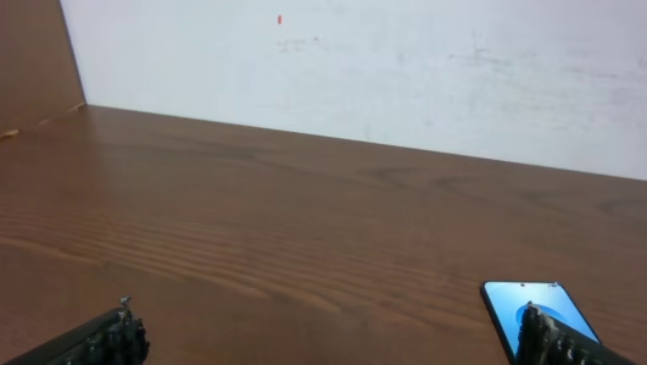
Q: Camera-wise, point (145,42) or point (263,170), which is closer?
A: Point (263,170).
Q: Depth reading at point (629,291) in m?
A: 0.352 metres.
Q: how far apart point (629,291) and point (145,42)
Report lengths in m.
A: 0.702 metres.
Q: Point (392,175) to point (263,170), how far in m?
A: 0.172 metres.
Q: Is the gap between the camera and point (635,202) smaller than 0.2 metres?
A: No.
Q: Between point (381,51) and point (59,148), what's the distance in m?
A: 0.467 metres.
